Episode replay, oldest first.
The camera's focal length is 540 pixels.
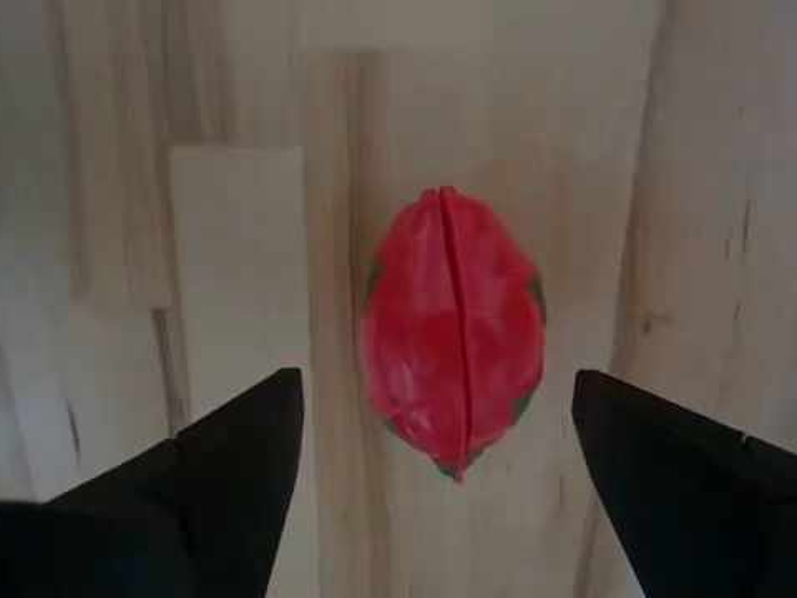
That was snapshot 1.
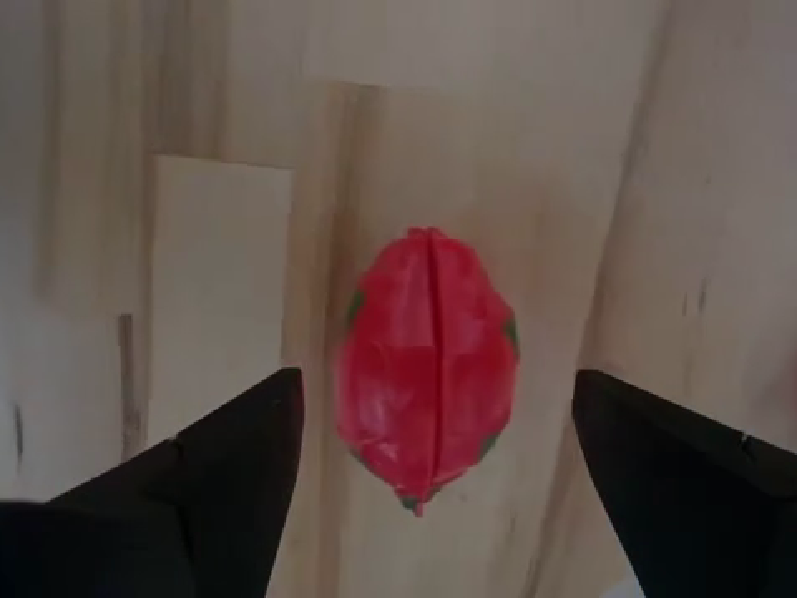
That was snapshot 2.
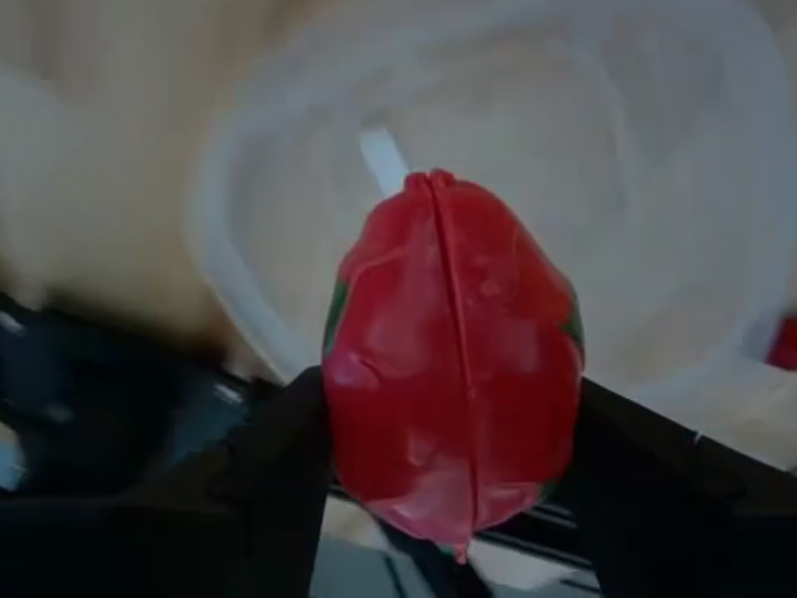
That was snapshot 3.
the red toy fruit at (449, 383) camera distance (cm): 7.6
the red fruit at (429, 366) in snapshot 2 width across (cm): 5.2
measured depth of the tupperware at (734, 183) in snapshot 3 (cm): 18.4
